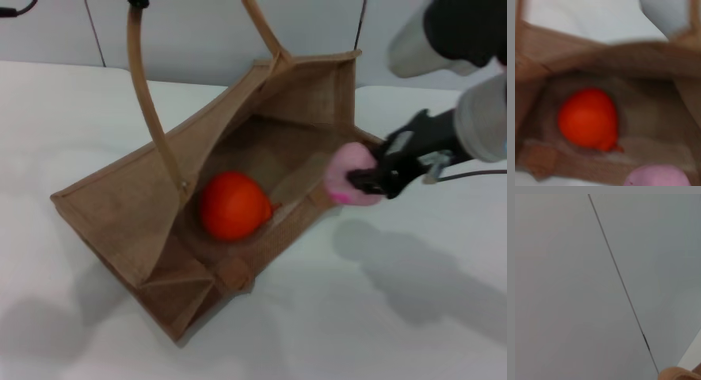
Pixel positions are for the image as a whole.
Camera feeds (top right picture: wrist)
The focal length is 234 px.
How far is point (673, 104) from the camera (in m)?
0.377
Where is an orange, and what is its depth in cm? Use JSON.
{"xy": [588, 118], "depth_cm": 31.8}
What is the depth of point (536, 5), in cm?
49.0
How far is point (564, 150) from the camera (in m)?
0.329
